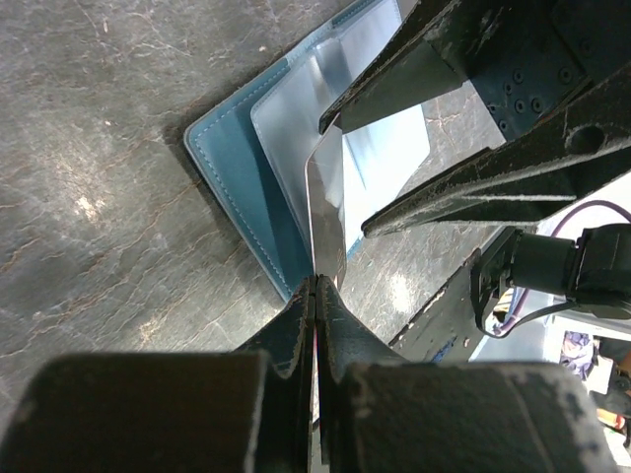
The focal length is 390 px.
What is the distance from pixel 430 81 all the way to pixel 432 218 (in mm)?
60

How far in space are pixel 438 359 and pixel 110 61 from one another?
32.5 centimetres

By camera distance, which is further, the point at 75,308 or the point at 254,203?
the point at 254,203

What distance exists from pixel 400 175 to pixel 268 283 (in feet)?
0.347

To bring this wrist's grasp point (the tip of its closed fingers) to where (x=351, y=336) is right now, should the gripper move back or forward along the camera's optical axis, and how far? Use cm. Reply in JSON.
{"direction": "back", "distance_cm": 6.0}

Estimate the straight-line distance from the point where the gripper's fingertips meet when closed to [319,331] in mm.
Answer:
54

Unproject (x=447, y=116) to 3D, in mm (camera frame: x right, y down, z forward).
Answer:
(94, -91, 289)

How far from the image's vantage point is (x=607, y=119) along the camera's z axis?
0.103 m

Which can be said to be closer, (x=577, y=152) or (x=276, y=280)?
(x=577, y=152)

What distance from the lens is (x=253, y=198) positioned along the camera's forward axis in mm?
160

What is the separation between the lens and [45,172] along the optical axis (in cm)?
10.8

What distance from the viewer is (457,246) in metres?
0.345

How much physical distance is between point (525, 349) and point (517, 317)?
17.6 cm

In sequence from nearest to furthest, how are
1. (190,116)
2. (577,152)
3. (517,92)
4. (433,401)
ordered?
(433,401) < (577,152) < (190,116) < (517,92)

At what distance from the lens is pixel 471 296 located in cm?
38.6

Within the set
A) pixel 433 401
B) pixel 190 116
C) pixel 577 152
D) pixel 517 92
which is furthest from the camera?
pixel 517 92

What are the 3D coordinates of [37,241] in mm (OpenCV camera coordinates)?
(-81, 1, 109)

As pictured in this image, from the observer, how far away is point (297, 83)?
0.163 m

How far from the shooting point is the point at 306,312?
4.18 inches

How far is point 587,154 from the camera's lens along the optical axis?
10.8cm

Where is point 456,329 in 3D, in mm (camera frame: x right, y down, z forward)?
(130, 88, 369)

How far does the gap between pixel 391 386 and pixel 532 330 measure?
2.327 feet

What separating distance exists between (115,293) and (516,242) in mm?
410

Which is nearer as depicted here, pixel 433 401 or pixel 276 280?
pixel 433 401

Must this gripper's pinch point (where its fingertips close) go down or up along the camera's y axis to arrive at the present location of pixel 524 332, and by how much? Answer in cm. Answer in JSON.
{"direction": "down", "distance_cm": 12.7}

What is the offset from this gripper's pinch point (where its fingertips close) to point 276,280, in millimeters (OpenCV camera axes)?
(-19, 0, 28)

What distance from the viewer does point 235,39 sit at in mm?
146
